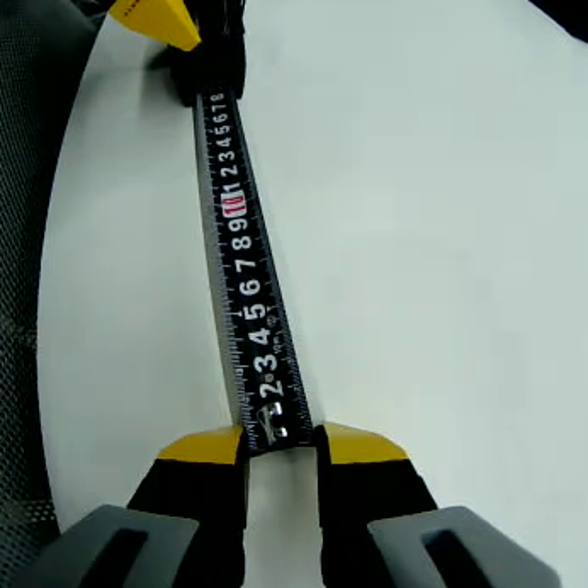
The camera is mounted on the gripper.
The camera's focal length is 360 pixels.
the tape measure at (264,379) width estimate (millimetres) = 26
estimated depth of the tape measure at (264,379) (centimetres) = 12
